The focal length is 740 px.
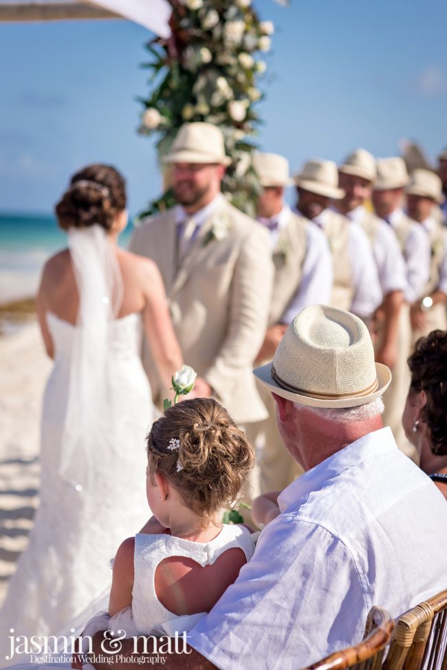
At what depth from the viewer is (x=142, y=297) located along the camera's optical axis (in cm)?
391

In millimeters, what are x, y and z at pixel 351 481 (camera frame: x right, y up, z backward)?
(308, -354, -1796)

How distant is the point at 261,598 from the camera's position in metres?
1.64

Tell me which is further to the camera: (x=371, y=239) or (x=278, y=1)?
(x=371, y=239)

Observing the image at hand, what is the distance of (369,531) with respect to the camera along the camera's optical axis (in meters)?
1.67

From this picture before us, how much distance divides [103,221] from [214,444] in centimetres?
225

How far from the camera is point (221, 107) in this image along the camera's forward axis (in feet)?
17.8

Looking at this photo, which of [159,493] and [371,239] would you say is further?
[371,239]

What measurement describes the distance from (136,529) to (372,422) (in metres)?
2.30

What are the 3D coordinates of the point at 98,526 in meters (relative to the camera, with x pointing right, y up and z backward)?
(-0.66, -1.01, -3.92)

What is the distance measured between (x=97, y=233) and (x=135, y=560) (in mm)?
2254

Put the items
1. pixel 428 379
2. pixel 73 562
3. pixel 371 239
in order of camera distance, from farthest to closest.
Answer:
pixel 371 239
pixel 73 562
pixel 428 379

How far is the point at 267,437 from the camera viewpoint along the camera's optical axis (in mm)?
5863

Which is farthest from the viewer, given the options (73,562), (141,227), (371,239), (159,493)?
(371,239)

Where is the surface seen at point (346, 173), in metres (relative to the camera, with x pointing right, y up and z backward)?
(1.20, 1.58, -7.29)

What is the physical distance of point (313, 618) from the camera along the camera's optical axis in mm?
1614

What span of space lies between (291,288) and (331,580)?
13.5 feet

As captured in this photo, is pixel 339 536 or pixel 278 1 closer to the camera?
pixel 339 536

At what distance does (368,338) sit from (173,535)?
758 mm

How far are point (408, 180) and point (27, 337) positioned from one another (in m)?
11.9

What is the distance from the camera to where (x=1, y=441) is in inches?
321

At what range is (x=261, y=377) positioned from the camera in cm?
222

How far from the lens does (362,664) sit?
5.23 feet
